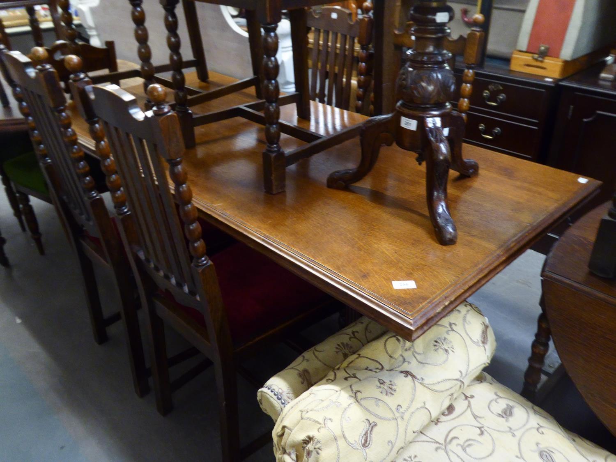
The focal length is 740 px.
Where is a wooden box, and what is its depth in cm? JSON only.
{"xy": [555, 63], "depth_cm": 240.1}
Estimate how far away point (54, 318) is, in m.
2.476
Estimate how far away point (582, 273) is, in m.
1.474
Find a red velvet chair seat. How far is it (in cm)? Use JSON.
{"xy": [257, 293], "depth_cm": 178.5}
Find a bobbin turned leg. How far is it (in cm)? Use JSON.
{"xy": [272, 116], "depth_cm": 162.5}
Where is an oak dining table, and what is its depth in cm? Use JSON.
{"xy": [369, 213], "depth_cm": 162.3}
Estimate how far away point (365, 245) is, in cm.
151.1
